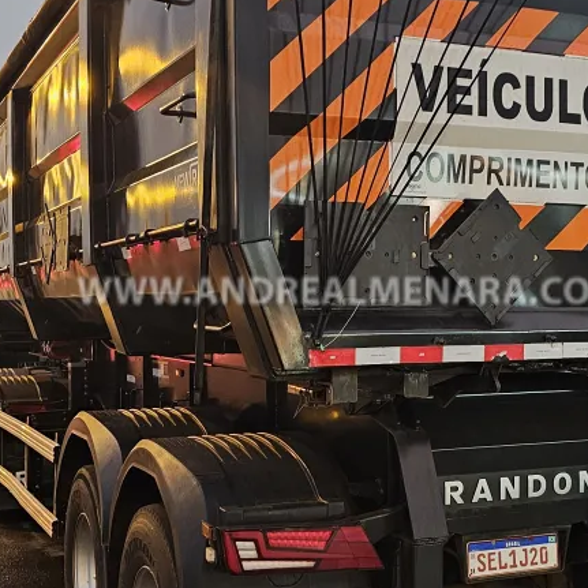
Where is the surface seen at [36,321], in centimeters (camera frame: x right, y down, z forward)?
(-188, 20, 764)

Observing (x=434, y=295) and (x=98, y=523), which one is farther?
(x=98, y=523)

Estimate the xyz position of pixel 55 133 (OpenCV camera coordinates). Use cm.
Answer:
(-144, -98, 631)

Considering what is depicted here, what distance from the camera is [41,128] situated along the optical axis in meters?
6.79

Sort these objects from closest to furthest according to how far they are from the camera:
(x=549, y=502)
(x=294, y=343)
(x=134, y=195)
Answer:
(x=294, y=343) → (x=549, y=502) → (x=134, y=195)

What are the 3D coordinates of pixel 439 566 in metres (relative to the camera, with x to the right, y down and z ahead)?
(0.49, 0.92, 3.38)

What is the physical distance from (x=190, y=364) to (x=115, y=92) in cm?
137

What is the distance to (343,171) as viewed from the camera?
132 inches

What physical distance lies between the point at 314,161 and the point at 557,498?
1625mm

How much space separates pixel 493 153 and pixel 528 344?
69 centimetres

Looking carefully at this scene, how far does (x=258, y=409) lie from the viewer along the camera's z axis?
14.2 ft

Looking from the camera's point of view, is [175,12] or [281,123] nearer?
[281,123]

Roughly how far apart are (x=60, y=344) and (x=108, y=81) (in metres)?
3.21

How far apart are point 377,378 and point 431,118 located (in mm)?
925

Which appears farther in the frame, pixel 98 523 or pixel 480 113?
pixel 98 523

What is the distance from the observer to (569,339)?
3.59 metres

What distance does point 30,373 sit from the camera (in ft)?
29.2

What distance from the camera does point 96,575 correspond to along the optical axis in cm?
459

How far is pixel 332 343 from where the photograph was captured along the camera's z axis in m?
3.23

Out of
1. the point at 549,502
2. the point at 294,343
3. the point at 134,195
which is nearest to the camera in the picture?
the point at 294,343

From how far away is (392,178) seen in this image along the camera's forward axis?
135 inches

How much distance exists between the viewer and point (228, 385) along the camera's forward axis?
15.4ft

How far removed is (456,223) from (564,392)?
90 cm
